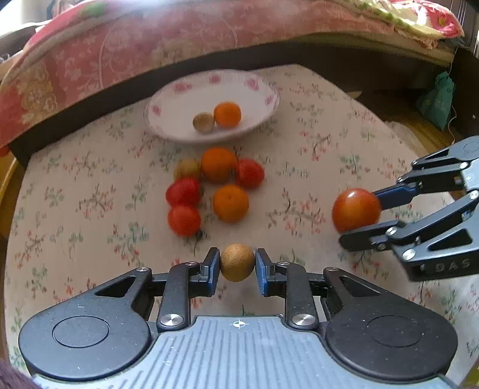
Input: From this photo, how wide is the orange fruit seen at x=230, y=199? No need to be exact.
Output: 3 centimetres.
Input: Which is nearer to us in this shot, the white floral plate or the small tan round fruit seen at x=236, y=261?
Output: The small tan round fruit.
Input: What's the camera's distance to the orange fruit seen at x=230, y=199? No need to be exact.
Output: 19 centimetres.
